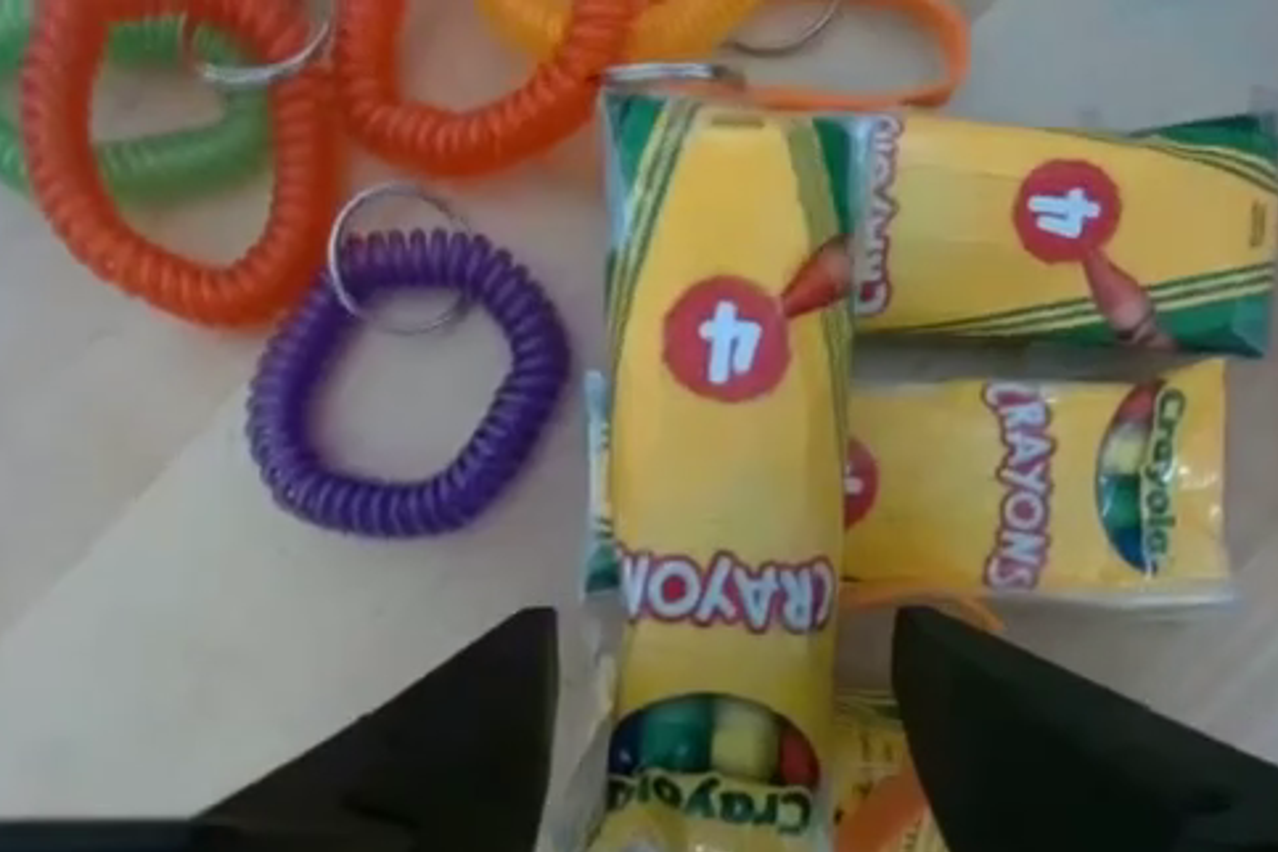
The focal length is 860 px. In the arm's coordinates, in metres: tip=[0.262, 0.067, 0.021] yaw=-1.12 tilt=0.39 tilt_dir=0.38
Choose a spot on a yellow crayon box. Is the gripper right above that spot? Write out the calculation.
Yellow crayon box: at (721, 477)
Spot straight below the gripper: (729, 633)
Offset right in the image ≈ -0.002 m
Offset up in the image ≈ 0.020 m
Image right, in the arm's axes = (cos(yaw), sin(yaw)) = (cos(-1.12), sin(-1.12)) = (0.436, -0.900)
Image up, in the arm's axes = (-sin(yaw), cos(yaw)) = (0.900, 0.436)
Move = offset right × image right + offset up × image up = -0.002 × (0.436, -0.900) + 0.020 × (0.900, 0.436) = (0.017, 0.011) m
Goal = tip + move = (0.262, 0.067) + (0.017, 0.011) = (0.279, 0.078) m
Distance to move = √(0.017² + 0.011²) = 0.02025 m
Lined up (within 0.02 m)? 0.02025 ≥ 0.02, so no
